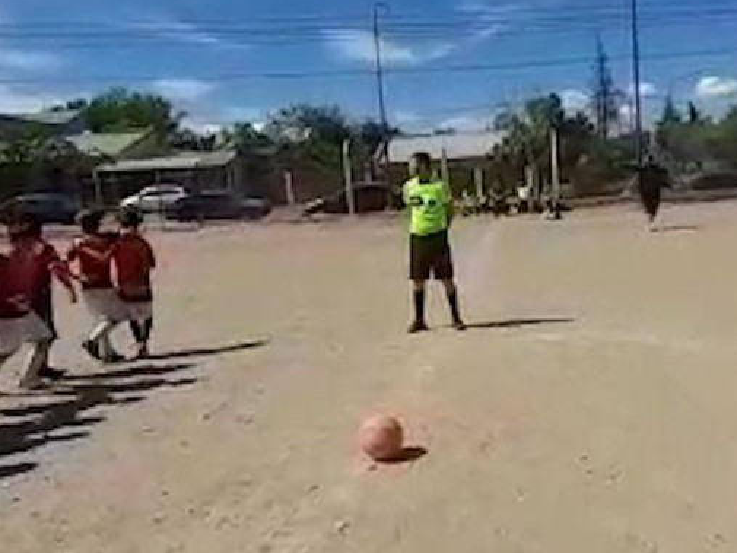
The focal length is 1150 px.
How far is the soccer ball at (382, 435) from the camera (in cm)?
572.7
